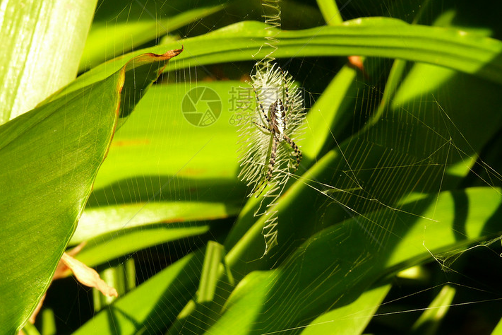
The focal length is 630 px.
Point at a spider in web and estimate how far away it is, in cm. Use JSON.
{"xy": [277, 128], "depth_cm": 21.1}
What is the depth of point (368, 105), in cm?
18.5
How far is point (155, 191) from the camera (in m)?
0.178
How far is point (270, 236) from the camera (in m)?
0.171
